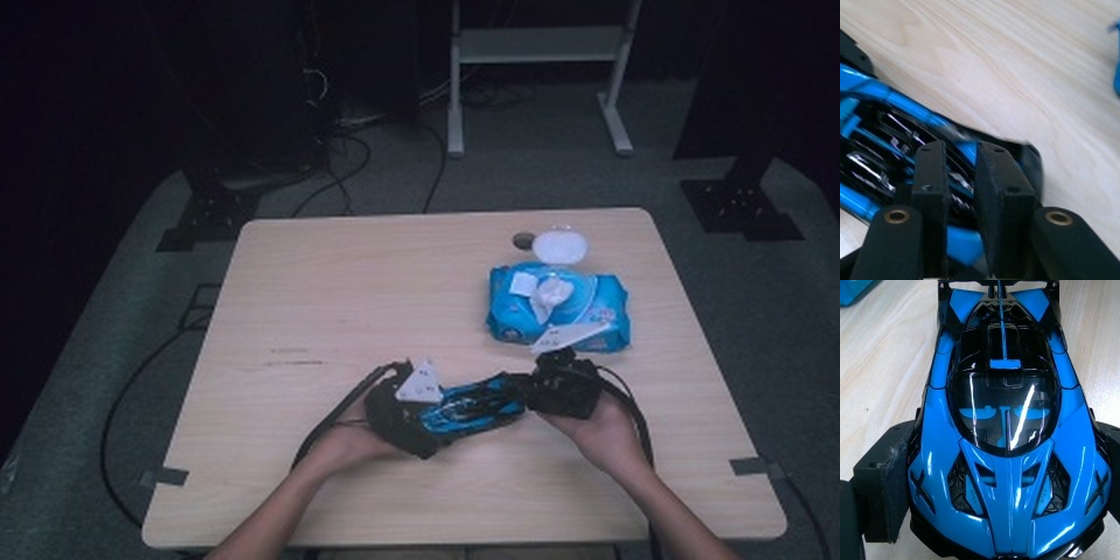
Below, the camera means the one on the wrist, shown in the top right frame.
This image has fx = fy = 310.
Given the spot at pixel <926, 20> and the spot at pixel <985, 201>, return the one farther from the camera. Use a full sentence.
Between the spot at pixel <926, 20> and the spot at pixel <985, 201>, the object deeper in the scene is the spot at pixel <926, 20>.
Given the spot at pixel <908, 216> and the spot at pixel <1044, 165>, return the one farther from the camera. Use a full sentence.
Between the spot at pixel <908, 216> and the spot at pixel <1044, 165>, the object deeper in the scene is the spot at pixel <1044, 165>.
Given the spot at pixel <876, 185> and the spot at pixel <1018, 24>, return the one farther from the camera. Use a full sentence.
Between the spot at pixel <876, 185> and the spot at pixel <1018, 24>, the object deeper in the scene is the spot at pixel <1018, 24>.
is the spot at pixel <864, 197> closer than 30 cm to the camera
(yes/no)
yes
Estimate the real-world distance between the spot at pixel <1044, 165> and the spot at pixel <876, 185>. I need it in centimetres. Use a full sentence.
Taking depth into account, the spot at pixel <1044, 165> and the spot at pixel <876, 185> are 9.1 cm apart.
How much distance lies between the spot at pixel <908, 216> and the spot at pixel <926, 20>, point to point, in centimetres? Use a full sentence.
The actual distance between the spot at pixel <908, 216> and the spot at pixel <926, 20> is close to 20.1 cm.
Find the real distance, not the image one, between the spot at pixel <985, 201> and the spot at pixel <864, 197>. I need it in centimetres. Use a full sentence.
The spot at pixel <985, 201> and the spot at pixel <864, 197> are 7.1 cm apart.
